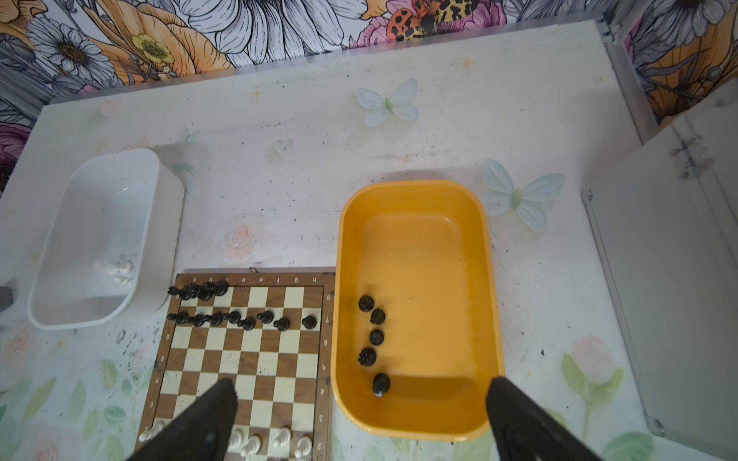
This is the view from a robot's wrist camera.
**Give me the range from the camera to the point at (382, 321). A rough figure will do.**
32 centimetres or so.

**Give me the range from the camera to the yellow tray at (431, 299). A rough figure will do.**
32 centimetres or so.

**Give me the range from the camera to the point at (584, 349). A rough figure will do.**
29 centimetres or so.

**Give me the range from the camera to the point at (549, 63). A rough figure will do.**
40 centimetres or so.

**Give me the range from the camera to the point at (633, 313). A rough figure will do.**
27 centimetres or so.

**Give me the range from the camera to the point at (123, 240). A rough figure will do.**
43 centimetres or so.

